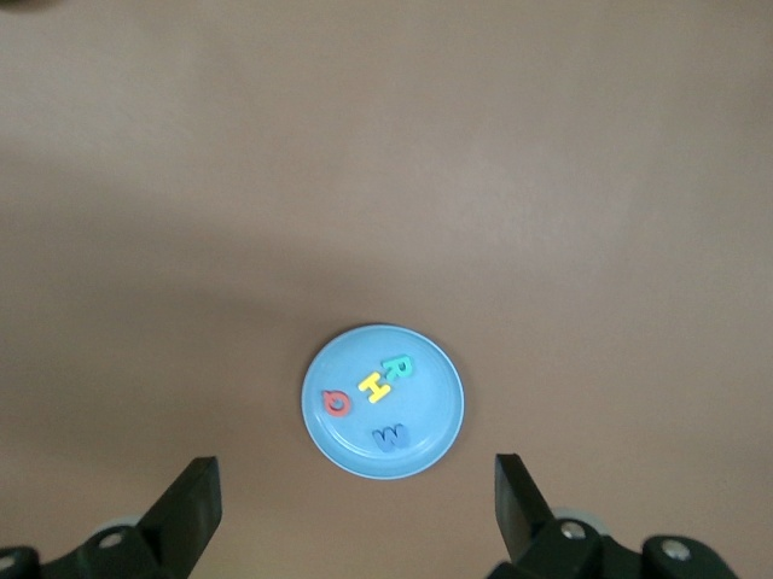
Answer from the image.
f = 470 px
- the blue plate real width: 0.196 metres
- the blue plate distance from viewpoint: 0.584 metres
